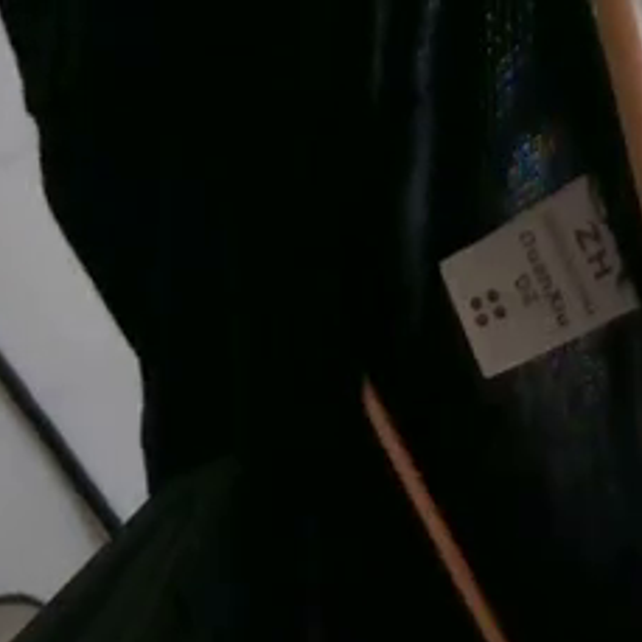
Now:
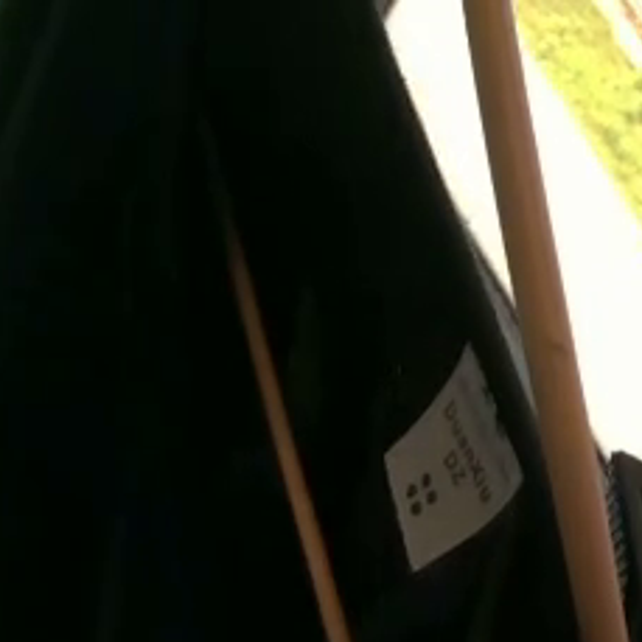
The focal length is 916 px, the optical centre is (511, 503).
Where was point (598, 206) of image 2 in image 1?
out of view
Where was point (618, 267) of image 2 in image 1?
out of view
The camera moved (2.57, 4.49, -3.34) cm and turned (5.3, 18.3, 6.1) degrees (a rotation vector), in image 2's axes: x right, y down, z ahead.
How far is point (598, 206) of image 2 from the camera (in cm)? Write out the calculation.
Match in image 1: out of view, so can't triangulate
Estimated depth ≈ 236.2 cm
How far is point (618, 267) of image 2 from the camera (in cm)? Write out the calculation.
Match in image 1: out of view, so can't triangulate
Estimated depth ≈ 237.6 cm
